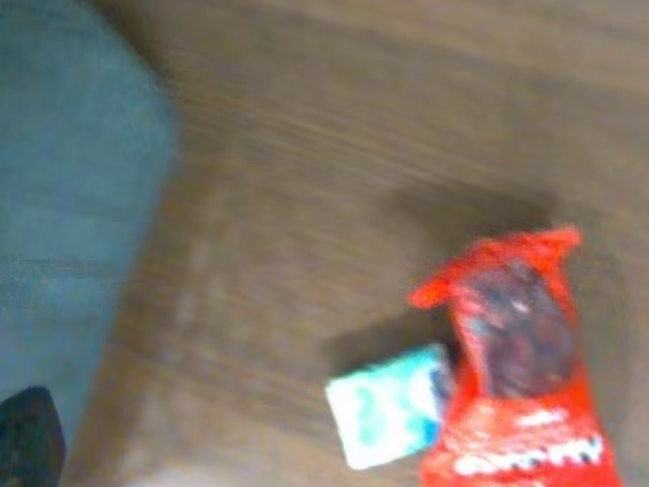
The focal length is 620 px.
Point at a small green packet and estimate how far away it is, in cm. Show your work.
Location: (388, 400)
Edge pixels: (382, 365), (411, 454)
Span in pixels = sqrt((411 - 382)^2 + (454 - 365)^2) = 94 px
True span: about 5.4 cm
Depth = focal length * true span / span in pixels = 620 * 5.4 / 94 = 35.6 cm
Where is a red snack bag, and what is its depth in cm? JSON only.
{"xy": [518, 457], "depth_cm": 33.7}
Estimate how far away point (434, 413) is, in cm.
36.3
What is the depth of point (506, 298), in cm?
34.2
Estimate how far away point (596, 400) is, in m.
0.37
